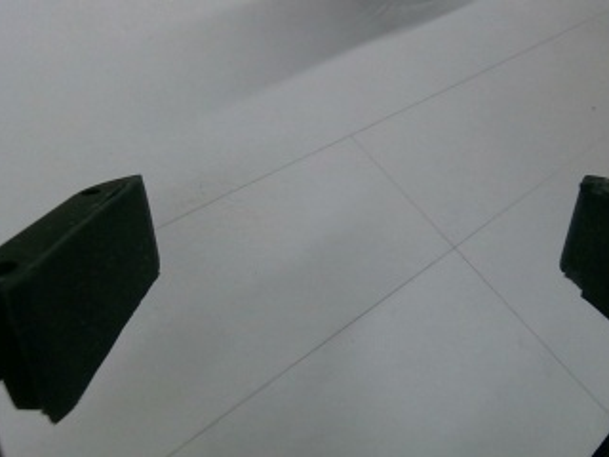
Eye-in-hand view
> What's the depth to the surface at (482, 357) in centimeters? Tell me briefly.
Its depth is about 19.0 cm.
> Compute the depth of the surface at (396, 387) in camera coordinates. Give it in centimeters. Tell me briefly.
Looks like 18.0 cm.
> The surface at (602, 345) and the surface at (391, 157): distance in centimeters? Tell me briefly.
Estimated: 15.1 cm.
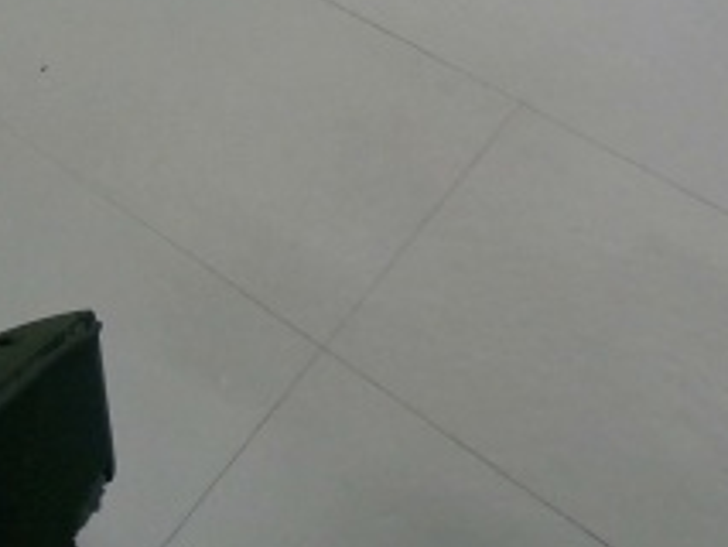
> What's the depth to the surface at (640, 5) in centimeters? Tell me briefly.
Its depth is about 23.0 cm.
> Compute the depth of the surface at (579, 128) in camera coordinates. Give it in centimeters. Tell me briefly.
Looks like 21.2 cm.
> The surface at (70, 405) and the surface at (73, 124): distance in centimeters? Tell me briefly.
Estimated: 15.9 cm.
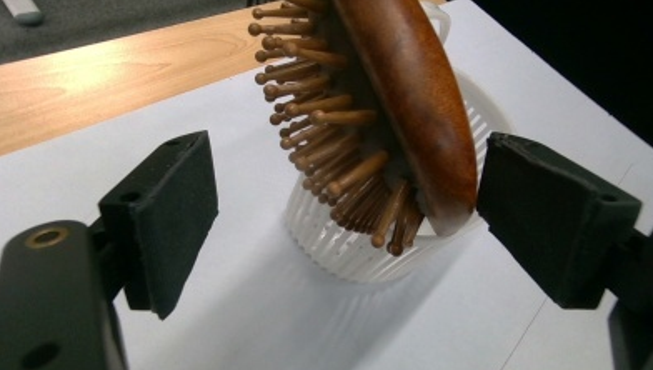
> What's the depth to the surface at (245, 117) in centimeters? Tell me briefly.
Its depth is about 29.0 cm.
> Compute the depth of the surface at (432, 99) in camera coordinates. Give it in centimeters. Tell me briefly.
Looks like 6.6 cm.
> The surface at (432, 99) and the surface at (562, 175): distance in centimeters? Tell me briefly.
Estimated: 3.4 cm.
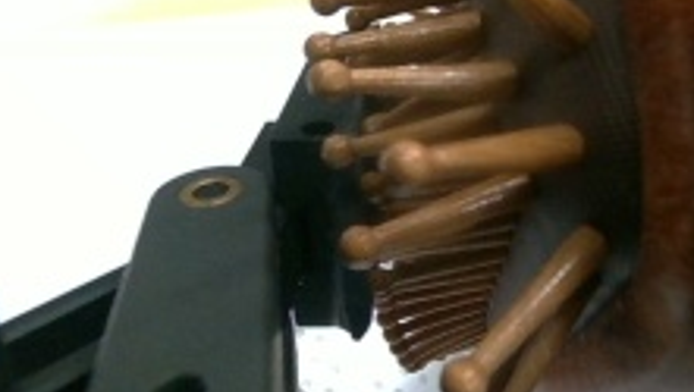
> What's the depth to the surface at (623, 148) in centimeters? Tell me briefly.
Its depth is about 6.9 cm.
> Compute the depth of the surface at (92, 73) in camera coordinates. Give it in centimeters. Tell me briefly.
Looks like 28.3 cm.
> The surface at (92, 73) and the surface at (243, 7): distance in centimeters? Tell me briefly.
Estimated: 10.1 cm.
